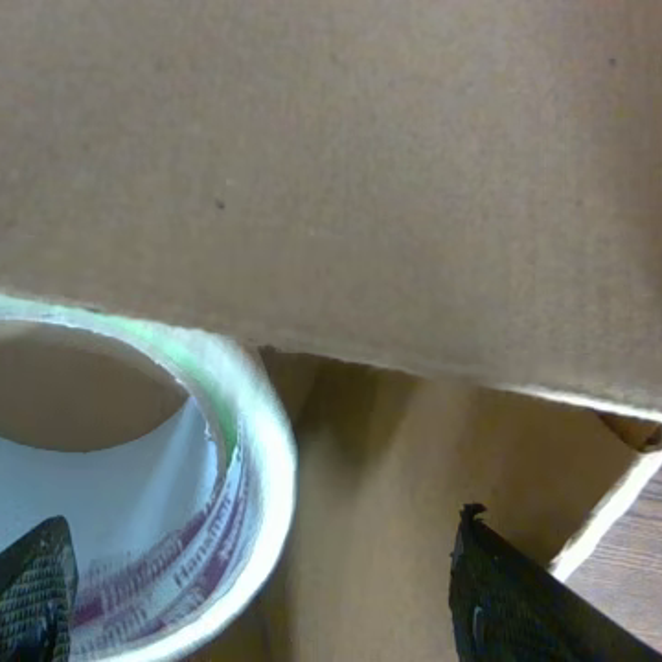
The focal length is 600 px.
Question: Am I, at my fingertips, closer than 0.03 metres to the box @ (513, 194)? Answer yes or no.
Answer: No

